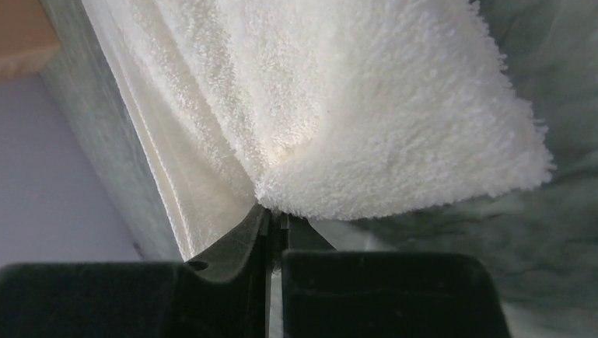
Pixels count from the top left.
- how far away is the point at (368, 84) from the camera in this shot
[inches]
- ~3.6 inches
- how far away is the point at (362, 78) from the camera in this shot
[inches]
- ~3.6 inches
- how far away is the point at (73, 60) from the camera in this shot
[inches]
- ~13.8 inches
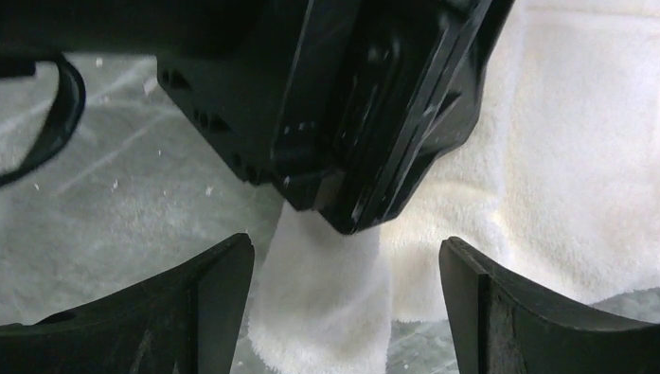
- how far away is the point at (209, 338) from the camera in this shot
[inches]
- ~4.3 inches
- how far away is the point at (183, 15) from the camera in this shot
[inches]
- ~2.5 inches
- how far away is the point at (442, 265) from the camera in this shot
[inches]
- ~5.5 inches
